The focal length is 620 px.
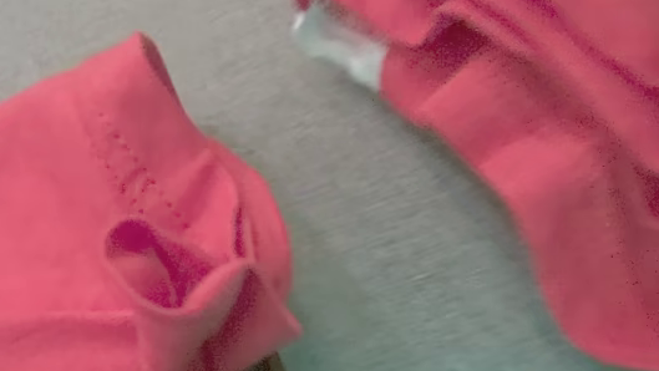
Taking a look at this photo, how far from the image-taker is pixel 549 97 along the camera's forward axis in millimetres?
122

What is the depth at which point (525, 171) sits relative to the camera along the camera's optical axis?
119 mm

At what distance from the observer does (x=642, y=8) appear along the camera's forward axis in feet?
0.380

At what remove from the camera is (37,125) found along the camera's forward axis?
121 mm

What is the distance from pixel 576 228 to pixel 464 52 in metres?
0.045

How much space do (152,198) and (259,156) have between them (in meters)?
0.050

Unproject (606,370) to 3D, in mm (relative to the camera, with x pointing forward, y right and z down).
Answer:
(115, 48, 33)

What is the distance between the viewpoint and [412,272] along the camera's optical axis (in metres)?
0.131

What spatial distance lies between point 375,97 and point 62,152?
0.280 feet

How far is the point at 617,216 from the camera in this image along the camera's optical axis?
0.366 feet

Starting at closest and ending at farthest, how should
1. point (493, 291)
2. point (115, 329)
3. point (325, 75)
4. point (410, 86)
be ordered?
point (115, 329), point (493, 291), point (410, 86), point (325, 75)

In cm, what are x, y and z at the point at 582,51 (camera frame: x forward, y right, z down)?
(11.5, 4.0, -2.1)

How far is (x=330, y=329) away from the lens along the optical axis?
0.397ft

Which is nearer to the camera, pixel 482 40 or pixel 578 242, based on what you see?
pixel 578 242

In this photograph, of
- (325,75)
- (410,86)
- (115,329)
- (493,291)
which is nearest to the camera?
(115,329)

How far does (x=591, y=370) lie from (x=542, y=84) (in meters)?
0.052

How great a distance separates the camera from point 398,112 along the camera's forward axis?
167mm

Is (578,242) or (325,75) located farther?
(325,75)

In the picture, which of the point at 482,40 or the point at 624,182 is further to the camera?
the point at 482,40

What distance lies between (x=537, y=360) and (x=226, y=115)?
99 mm

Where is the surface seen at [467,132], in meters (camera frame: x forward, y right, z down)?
(0.130, 0.026, -0.010)

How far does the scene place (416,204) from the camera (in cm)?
14.4
